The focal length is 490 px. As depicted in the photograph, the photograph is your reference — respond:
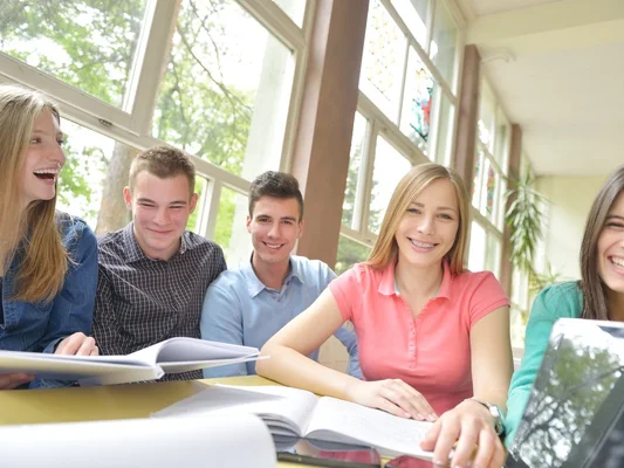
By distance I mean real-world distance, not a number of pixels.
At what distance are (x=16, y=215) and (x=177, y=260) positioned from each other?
52 cm

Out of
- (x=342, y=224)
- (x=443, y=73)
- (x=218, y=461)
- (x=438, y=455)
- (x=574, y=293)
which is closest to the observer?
(x=218, y=461)

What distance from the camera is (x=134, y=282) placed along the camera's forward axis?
1.51 metres

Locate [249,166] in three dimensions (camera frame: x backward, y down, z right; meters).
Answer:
(-2.85, -0.39, -0.36)

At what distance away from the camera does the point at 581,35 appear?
17.0 feet

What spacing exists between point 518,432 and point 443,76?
5.61 m

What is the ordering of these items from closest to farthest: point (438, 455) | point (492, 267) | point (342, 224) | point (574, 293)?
point (438, 455)
point (574, 293)
point (342, 224)
point (492, 267)

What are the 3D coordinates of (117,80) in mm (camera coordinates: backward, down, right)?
(-2040, -629, -793)

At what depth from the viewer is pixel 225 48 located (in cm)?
257

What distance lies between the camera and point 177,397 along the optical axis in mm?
777

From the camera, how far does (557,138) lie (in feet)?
27.1

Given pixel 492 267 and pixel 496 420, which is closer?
pixel 496 420

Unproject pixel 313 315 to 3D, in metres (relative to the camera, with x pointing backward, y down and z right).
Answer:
(-1.25, 0.20, 0.00)

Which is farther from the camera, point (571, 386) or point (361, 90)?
point (361, 90)

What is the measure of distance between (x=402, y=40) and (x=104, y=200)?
3.38 metres

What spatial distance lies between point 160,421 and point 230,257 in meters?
2.47

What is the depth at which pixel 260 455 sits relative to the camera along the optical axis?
0.40 meters

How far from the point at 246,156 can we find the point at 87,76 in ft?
3.43

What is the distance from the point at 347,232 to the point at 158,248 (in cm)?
232

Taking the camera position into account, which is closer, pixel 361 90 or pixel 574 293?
pixel 574 293

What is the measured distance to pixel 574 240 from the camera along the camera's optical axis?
9496 mm

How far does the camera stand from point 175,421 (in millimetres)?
390

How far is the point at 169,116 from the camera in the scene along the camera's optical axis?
2.28 meters
